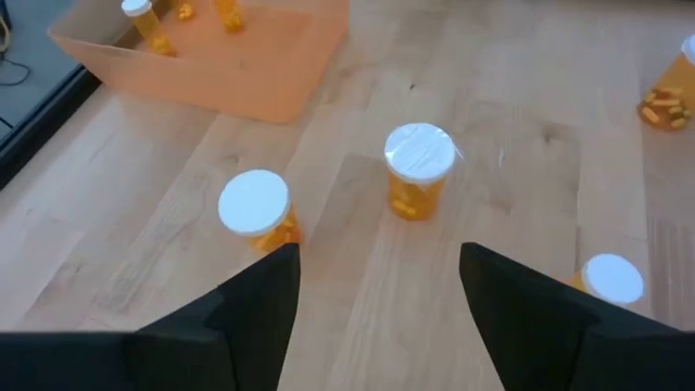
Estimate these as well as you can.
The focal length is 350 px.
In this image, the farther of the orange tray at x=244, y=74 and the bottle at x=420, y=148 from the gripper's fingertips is the orange tray.
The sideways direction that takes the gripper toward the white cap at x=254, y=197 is left.
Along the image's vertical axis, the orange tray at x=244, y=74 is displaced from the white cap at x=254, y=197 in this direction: up.
